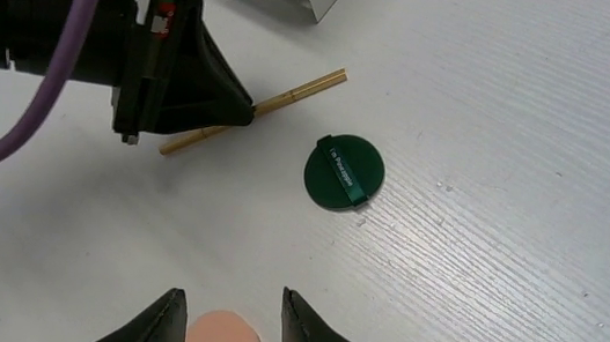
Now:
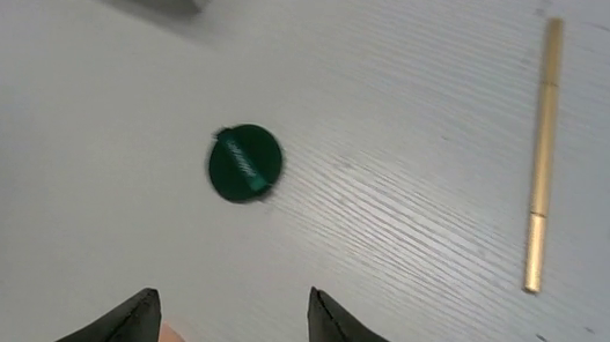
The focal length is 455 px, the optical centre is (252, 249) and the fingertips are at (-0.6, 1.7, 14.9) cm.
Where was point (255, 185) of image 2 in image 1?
[352, 195]
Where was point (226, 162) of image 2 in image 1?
[325, 169]
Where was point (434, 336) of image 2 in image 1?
out of view
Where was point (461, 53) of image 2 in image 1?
[588, 90]
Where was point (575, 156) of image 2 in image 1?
out of view
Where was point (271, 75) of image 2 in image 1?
[382, 91]
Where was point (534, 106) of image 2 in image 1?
out of view
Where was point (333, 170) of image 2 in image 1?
[434, 191]
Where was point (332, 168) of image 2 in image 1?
[433, 188]
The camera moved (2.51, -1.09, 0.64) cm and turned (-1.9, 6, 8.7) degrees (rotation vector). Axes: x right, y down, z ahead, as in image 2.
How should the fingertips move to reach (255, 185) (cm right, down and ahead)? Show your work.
Same point in image 1: (352, 195)
Lens distortion: small
With the camera's turn undone = (352, 195) rotated by (1.9, -6, -8.7) degrees = (293, 170)
Parallax in x = 293 - 255 = 38 px
Pixels from centre = 293 - 252 = 41 px
Depth = (focal length · move right - pixels from centre · move ahead) / parallax = (455 · 2.51 - 41 · 0.64) / 38 = (1142.05 - 26.24) / 38 = 1115.81 / 38 = 29.4 cm
Right of the camera = (x - centre x) · depth / focal length = (255 - 252) · 29.4 / 455 = 0.2 cm
Down from the camera = (y - centre y) · depth / focal length = (185 - 249) · 29.4 / 455 = -4.1 cm
From the fingertips = (right, down, depth) - fingertips = (0.2, -4.1, 29.4) - (-0.6, 1.7, 14.9) = (0.8, -5.8, 14.5) cm
Between the fingers? no
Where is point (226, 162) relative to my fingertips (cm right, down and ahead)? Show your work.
Same point in image 1: (325, 169)
Lens distortion: small
With the camera's turn undone = (325, 169) rotated by (1.9, -6, -8.7) degrees = (263, 148)
Parallax in x = 263 - 226 = 37 px
Pixels from centre = 263 - 252 = 11 px
Depth = (focal length · move right - pixels from centre · move ahead) / parallax = (455 · 2.51 - 11 · 0.64) / 37 = (1142.05 - 7.04) / 37 = 1135.01 / 37 = 30.7 cm
Right of the camera = (x - centre x) · depth / focal length = (226 - 252) · 30.7 / 455 = -1.8 cm
Down from the camera = (y - centre y) · depth / focal length = (162 - 249) · 30.7 / 455 = -5.9 cm
From the fingertips = (right, down, depth) - fingertips = (-1.8, -5.9, 30.7) - (-0.6, 1.7, 14.9) = (-1.2, -7.6, 15.8) cm
Between the fingers? no
